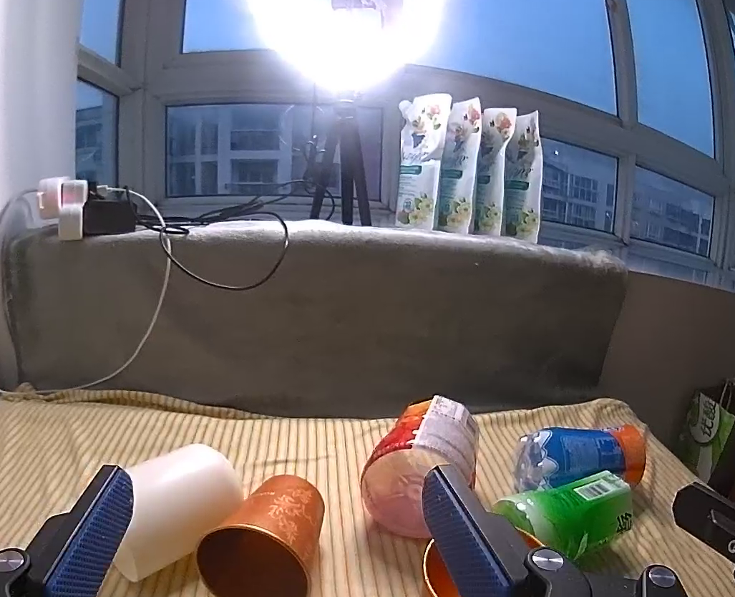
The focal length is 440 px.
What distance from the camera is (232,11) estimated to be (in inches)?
42.38

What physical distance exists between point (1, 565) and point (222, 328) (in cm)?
44.0

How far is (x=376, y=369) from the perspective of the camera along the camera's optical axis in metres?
0.527

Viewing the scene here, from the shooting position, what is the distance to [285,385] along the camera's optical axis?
0.505 m

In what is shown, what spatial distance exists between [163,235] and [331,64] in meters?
0.322

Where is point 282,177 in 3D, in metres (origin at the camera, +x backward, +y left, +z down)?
(-1.262, 0.240, -0.363)

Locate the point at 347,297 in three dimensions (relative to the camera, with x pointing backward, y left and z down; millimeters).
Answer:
(-504, 23, -1)

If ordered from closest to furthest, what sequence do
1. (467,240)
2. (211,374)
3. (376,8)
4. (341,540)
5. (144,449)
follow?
(341,540) < (144,449) < (211,374) < (467,240) < (376,8)

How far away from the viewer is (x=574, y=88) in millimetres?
1331

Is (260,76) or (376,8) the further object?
(260,76)

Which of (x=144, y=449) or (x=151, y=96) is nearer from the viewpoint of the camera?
(x=144, y=449)

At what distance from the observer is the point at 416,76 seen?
1.231 m

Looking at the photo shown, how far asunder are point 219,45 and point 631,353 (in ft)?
4.119

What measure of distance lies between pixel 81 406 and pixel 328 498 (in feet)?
1.022

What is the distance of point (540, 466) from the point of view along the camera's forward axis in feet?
1.081

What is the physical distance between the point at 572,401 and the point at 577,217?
106.5 centimetres

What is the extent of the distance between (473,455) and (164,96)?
3.996ft

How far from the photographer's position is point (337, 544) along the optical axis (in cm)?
28.9

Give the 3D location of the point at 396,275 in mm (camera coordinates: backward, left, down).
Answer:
(-511, -34, -26)

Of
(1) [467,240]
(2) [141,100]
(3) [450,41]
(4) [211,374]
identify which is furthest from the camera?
(3) [450,41]

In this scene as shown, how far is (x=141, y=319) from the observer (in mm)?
461

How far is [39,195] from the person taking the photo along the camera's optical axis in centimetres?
40.2

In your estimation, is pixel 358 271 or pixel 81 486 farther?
pixel 358 271
